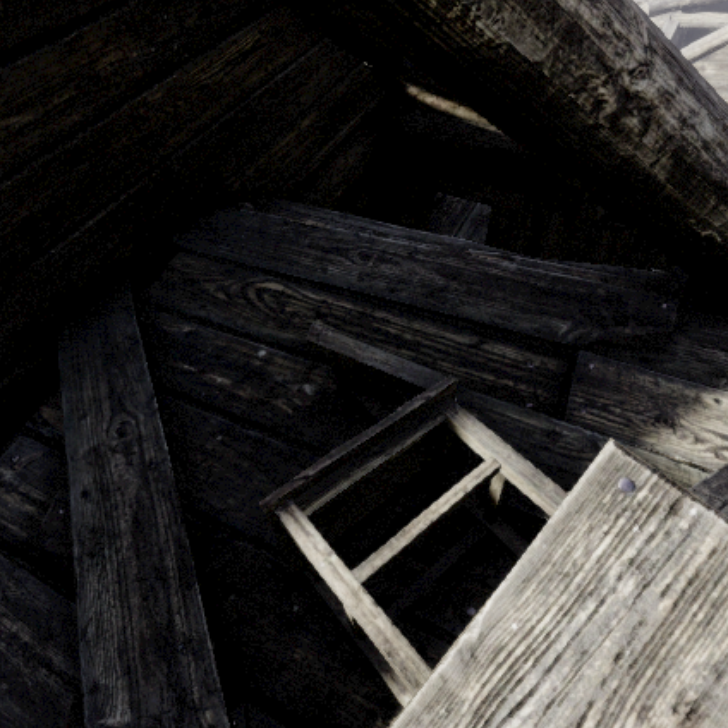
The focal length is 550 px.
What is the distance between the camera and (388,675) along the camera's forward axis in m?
1.56

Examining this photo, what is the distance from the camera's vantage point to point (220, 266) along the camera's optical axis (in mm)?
2744

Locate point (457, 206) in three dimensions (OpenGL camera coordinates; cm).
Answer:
(141, 246, -860)

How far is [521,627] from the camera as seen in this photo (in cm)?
100

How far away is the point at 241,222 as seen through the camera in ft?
9.57

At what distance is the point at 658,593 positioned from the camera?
95cm

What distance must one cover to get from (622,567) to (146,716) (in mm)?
1265

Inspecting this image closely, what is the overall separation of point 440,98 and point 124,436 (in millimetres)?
4077

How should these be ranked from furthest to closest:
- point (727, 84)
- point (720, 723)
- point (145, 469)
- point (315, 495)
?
point (727, 84), point (145, 469), point (315, 495), point (720, 723)

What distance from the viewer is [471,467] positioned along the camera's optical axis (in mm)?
1877

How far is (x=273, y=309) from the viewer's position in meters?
2.54

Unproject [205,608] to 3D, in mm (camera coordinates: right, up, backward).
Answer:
(-481, -725, -1632)

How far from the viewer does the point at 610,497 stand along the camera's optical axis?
103 cm

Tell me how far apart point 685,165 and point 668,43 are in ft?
1.16

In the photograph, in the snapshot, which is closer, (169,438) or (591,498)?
(591,498)

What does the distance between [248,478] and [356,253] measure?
1234 mm

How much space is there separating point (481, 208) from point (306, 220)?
19.1 feet

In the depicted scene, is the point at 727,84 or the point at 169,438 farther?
the point at 727,84

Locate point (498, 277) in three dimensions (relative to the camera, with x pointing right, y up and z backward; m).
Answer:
(0.59, 0.40, -2.51)

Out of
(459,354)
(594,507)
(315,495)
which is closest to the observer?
(594,507)

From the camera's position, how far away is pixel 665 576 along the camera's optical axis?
96 centimetres

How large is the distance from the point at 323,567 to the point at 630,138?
4.76 ft

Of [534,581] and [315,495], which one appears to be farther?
[315,495]
